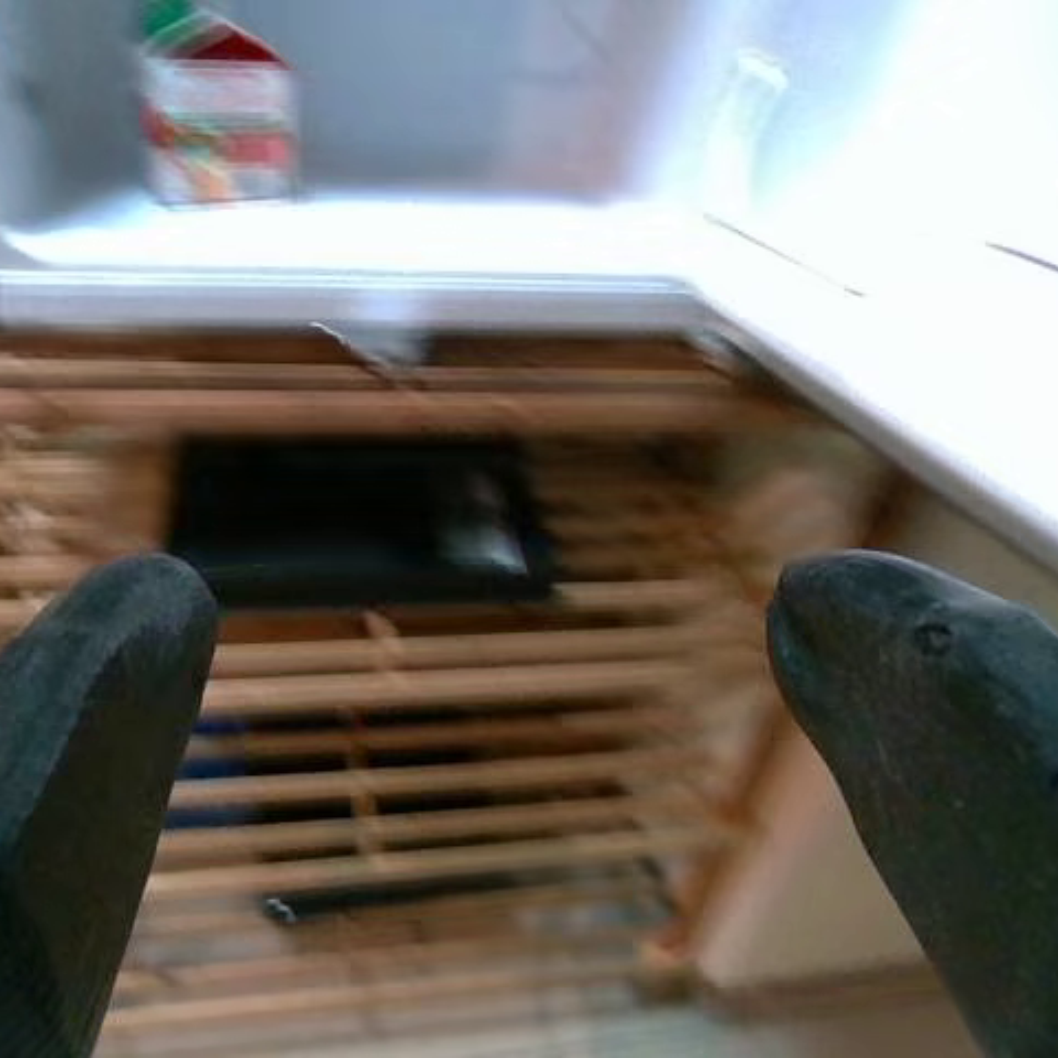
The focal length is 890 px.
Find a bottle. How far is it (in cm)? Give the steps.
Pixel: (217, 89)
Endpoints: (144, 103), (294, 96)
Apparent span = sqrt((294 - 144)**2 + (103 - 96)**2) = 150 px
True span ~ 7.7 cm
Distance = focal length * true span / apparent span = 890 * 7.7 / 150 = 45.7 cm
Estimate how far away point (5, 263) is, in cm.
41.5
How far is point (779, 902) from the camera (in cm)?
69.7
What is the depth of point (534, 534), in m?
0.59
